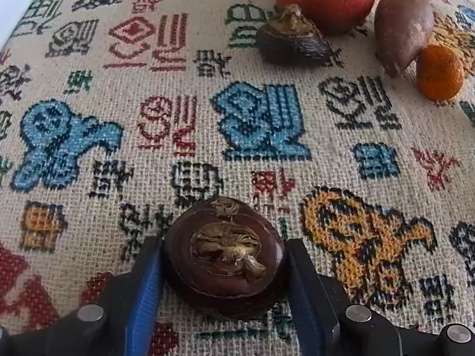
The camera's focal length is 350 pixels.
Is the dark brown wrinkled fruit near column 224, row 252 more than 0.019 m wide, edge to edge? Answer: Yes
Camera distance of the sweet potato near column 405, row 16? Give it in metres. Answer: 0.170 m
